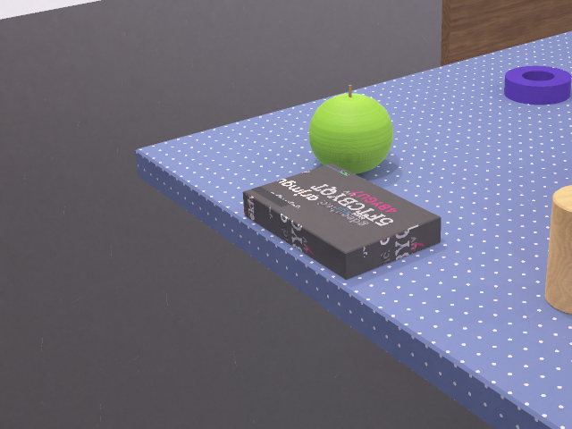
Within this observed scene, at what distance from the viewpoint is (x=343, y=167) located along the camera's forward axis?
32.97 inches

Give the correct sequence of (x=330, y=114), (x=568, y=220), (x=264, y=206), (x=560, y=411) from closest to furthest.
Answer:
(x=560, y=411), (x=568, y=220), (x=264, y=206), (x=330, y=114)

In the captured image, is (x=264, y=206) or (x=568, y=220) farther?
(x=264, y=206)

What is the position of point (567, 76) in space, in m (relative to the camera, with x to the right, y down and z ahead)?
(0.281, -0.138, 1.007)

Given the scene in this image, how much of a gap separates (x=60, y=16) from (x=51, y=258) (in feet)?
8.543

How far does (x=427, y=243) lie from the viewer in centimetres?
73.3

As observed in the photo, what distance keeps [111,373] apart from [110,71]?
7.228 ft

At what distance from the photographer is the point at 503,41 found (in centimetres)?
293.5

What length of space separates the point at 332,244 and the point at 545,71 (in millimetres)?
430

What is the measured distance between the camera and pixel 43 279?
8.544 ft

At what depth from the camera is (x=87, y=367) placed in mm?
2233

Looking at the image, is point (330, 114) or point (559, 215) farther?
point (330, 114)

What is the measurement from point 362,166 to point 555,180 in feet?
0.522

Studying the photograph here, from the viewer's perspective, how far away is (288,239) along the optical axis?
74.8 cm

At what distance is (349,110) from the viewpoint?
32.50 inches

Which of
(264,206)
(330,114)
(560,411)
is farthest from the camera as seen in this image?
(330,114)

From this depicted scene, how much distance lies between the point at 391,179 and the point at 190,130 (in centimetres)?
272.0

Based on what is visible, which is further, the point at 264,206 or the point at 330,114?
the point at 330,114

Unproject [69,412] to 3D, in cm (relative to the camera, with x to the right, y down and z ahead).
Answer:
(-44.9, 41.0, 208.9)

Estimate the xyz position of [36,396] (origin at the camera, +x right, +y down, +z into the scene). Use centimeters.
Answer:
(-53.1, 38.7, 214.5)

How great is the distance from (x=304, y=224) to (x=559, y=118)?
0.349 metres

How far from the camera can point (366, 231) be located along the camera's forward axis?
0.716m

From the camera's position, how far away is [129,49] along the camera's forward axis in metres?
4.441
